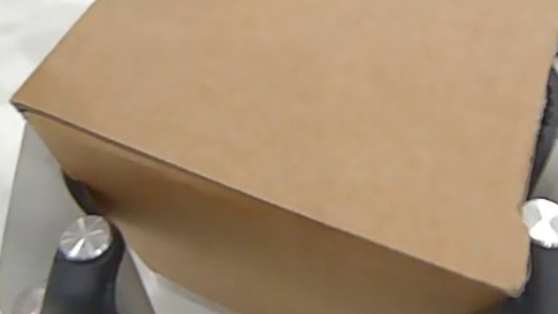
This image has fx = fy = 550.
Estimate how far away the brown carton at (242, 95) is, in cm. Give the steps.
True size ≈ 7.8 cm
Endpoints: (50, 55), (530, 156)
Size in pixels = sqrt((530 - 50)^2 + (156 - 55)^2) = 491 px
Depth = focal length * true size / size in pixels = 550 * 7.8 / 491 = 8.7 cm
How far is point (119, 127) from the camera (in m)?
0.082
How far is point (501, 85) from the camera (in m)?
0.086
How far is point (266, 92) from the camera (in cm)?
8.5
